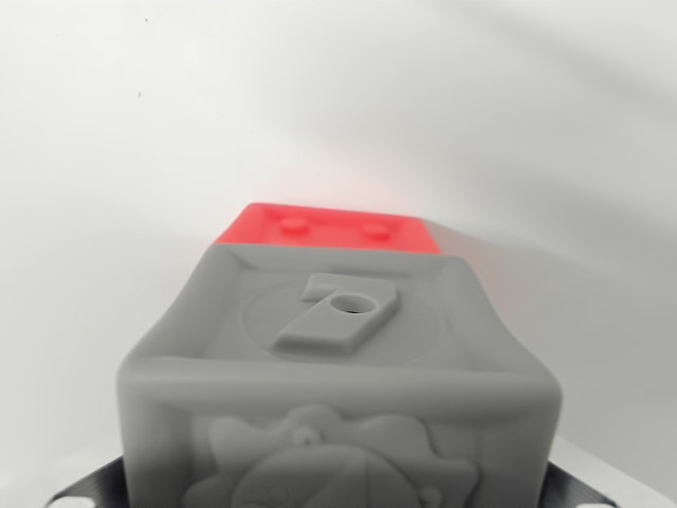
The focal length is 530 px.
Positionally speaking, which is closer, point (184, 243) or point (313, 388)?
point (313, 388)

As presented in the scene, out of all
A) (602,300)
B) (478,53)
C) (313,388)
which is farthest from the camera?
(602,300)

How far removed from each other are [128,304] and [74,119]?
5.8 centimetres

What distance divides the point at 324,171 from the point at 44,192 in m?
0.084

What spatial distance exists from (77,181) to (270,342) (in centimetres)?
11.2

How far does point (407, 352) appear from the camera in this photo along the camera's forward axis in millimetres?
79

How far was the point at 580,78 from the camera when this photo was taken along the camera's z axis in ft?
0.505

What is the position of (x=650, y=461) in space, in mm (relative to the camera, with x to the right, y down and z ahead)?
(108, 73, 192)

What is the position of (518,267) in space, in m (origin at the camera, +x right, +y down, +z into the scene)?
(0.055, 0.004, 0.170)

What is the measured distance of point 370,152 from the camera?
0.522 ft

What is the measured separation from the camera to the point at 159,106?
0.155 meters

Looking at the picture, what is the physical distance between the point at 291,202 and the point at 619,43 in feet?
0.340

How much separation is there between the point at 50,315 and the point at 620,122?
185 mm

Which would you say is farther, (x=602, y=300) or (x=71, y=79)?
(x=602, y=300)

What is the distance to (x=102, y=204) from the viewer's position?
16.3 cm

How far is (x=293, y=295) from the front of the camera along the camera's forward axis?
0.093 metres

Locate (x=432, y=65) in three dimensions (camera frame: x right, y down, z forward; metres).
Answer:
(0.024, -0.054, 0.152)

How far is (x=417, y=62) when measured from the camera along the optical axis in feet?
0.499

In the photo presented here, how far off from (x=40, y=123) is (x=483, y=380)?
146mm

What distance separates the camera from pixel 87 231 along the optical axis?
0.165m

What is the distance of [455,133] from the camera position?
15.8 cm

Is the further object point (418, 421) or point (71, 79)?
point (71, 79)

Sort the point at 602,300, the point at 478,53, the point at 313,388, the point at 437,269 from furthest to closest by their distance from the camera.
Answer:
the point at 602,300
the point at 478,53
the point at 437,269
the point at 313,388
